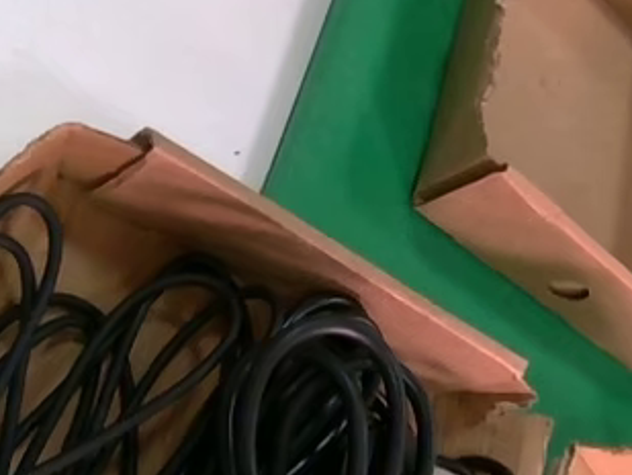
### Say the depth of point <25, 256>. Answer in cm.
24.3cm

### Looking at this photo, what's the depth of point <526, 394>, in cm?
32.0cm

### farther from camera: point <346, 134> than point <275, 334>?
yep

